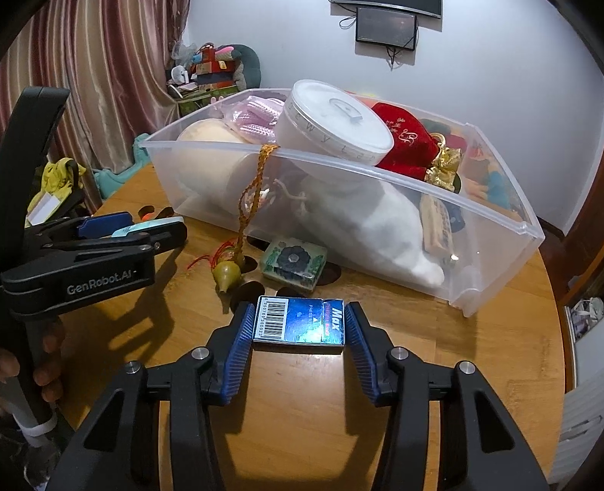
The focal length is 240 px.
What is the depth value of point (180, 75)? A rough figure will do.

Point (180, 75) sits about 135 centimeters away.

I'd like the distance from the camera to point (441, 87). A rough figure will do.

Looks like 114 centimeters.

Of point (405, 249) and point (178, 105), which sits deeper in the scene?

That would be point (178, 105).

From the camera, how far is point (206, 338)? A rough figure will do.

12 centimeters, roughly.

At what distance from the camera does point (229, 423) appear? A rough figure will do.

Roughly 9 centimeters from the viewpoint.

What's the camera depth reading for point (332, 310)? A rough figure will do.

About 12 centimeters.

